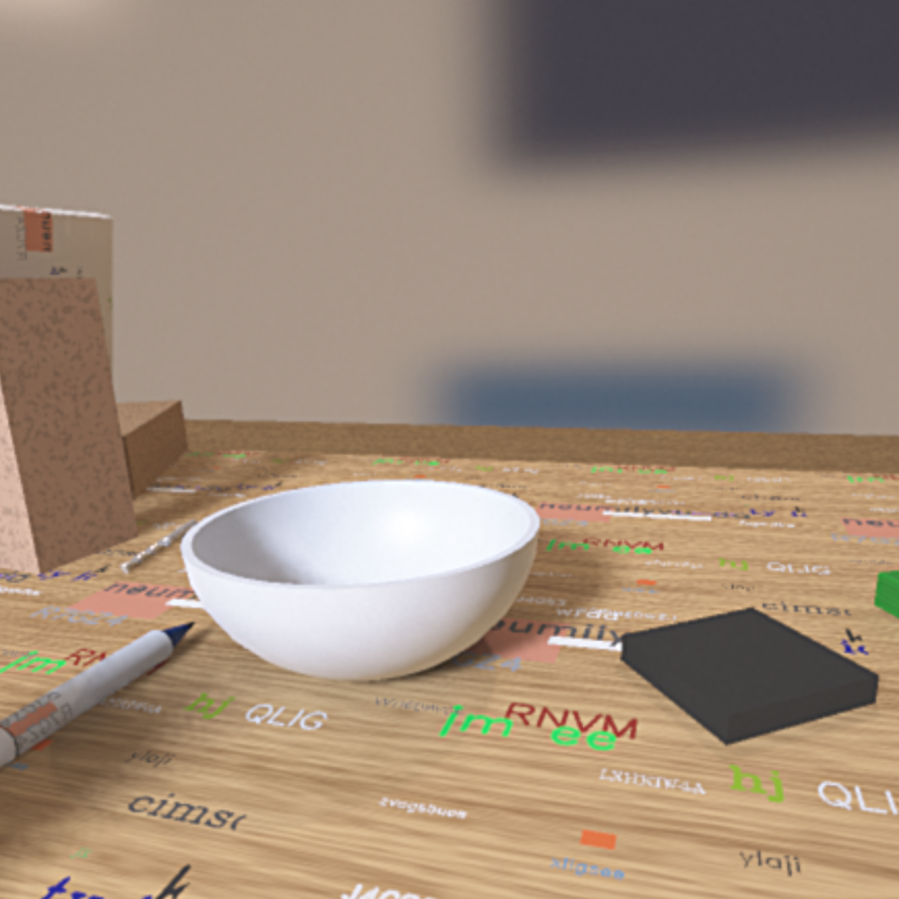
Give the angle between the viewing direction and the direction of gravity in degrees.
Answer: About 78°
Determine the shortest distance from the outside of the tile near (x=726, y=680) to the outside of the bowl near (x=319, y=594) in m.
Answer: About 0.035 m
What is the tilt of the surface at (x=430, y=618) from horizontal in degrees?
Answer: About 72°
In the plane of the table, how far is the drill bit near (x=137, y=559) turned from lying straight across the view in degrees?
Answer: About 82°
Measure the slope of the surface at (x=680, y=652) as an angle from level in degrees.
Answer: About 0°
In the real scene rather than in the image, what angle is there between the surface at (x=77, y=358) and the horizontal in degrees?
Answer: About 90°
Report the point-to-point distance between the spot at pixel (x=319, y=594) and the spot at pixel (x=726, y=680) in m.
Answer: About 0.117 m
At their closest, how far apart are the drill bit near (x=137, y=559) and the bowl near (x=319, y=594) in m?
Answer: About 0.091 m
